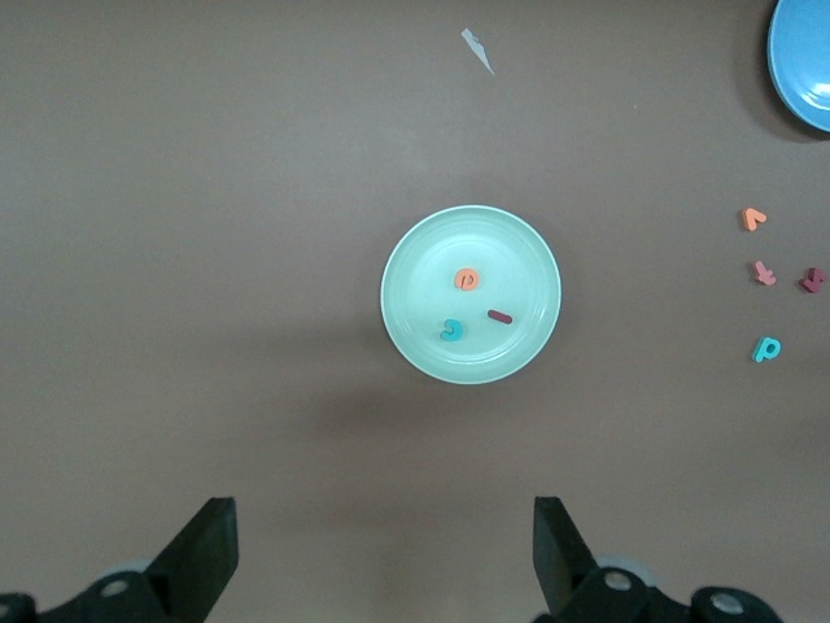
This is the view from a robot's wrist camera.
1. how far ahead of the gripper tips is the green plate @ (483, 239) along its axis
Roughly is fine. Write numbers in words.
forty centimetres
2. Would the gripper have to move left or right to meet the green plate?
right
